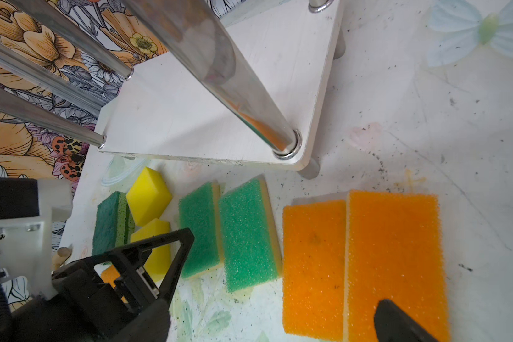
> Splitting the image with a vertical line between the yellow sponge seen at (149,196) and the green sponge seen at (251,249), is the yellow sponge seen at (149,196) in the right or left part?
left
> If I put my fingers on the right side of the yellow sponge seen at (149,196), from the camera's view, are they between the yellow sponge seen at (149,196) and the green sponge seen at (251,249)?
yes
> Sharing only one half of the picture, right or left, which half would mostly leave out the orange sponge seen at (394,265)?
left
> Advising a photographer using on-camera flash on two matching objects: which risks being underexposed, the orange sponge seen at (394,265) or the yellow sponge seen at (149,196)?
the yellow sponge
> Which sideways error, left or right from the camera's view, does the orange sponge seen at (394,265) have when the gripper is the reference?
right
